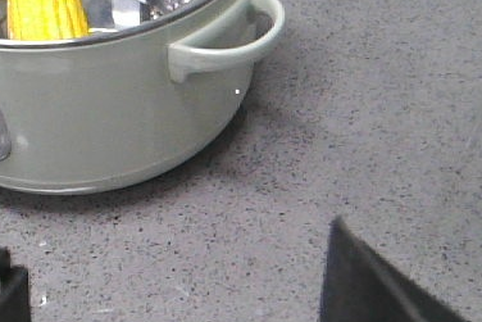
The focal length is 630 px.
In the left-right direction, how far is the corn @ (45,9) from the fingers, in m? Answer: Left 0.076 m.
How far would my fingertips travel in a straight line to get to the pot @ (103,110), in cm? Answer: ~22.3 cm.
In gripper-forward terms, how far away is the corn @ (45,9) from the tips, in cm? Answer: ~29.2 cm.
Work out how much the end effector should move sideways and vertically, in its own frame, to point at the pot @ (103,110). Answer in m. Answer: Left 0.035 m, down 0.044 m.
